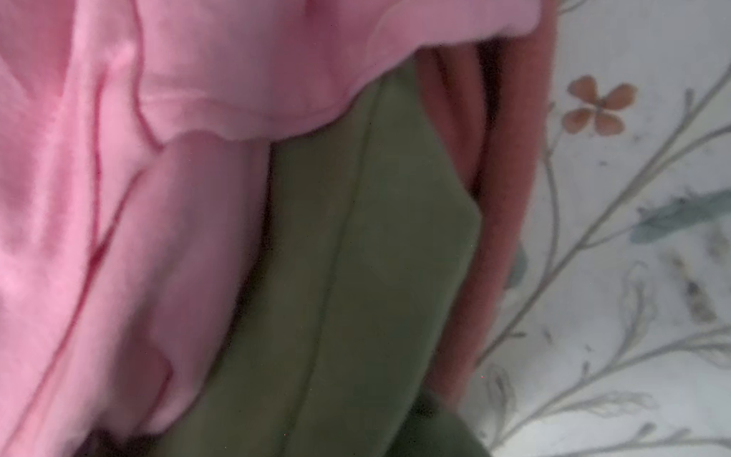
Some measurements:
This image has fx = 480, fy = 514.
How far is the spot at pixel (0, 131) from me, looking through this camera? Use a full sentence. The distance from the camera to the spot at pixel (0, 131) is 5.9 cm.
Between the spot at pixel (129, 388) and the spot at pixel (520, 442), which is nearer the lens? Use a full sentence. In the comparison between the spot at pixel (520, 442) and the spot at pixel (129, 388), the closer to the camera is the spot at pixel (129, 388).
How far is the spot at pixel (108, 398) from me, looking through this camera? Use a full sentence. The spot at pixel (108, 398) is at a depth of 7.5 cm.
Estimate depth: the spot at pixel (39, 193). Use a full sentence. The spot at pixel (39, 193) lies at roughly 6.4 cm from the camera.
